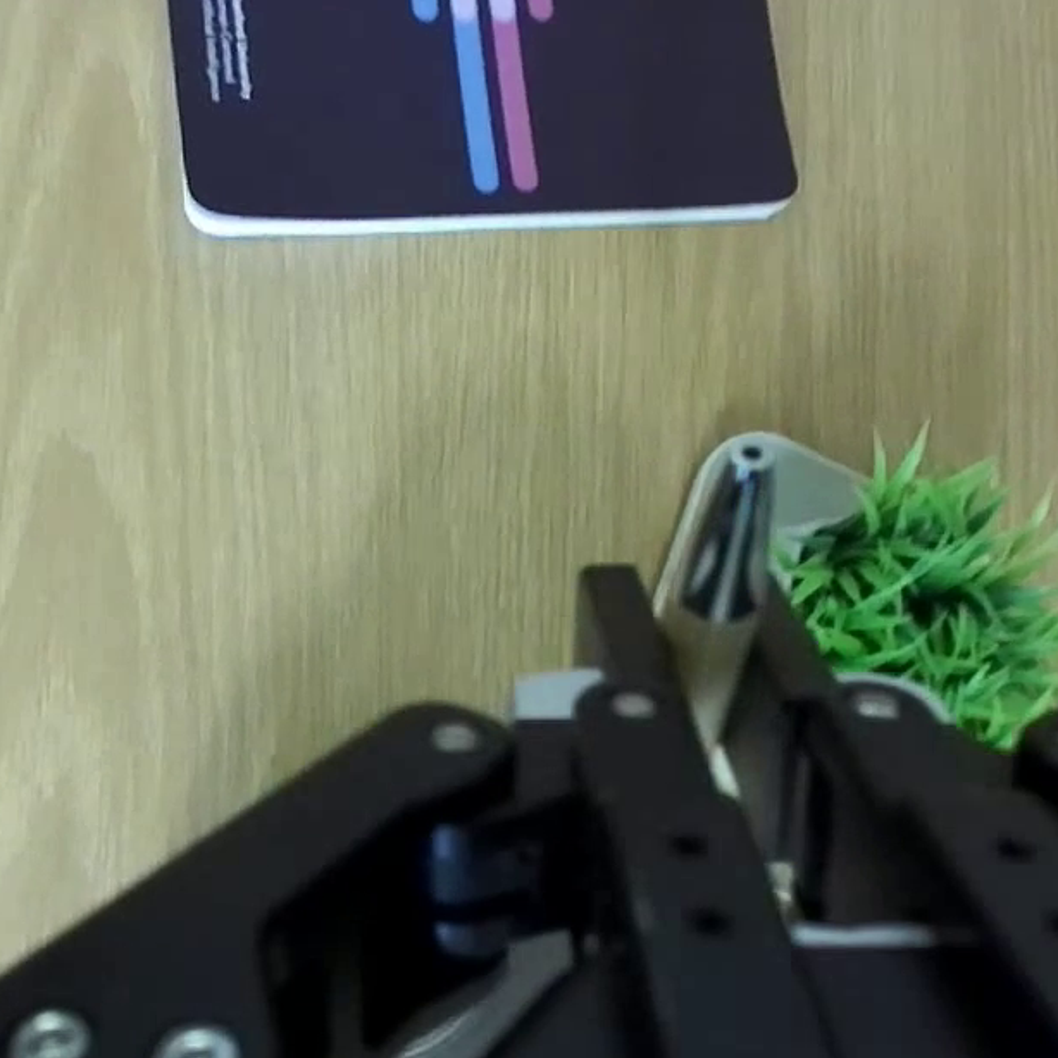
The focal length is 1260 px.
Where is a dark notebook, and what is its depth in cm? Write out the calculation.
Position in the image: (471, 42)
Edge pixels: (174, 54), (770, 43)
Apparent size = √((770 - 174)² + (54 - 43)²) = 596 px
True size ≈ 20.1 cm
Depth = focal length · true size / apparent size = 1260 · 20.1 / 596 = 42.5 cm
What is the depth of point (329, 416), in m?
0.392
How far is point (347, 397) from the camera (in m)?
0.394
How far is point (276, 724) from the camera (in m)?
0.375
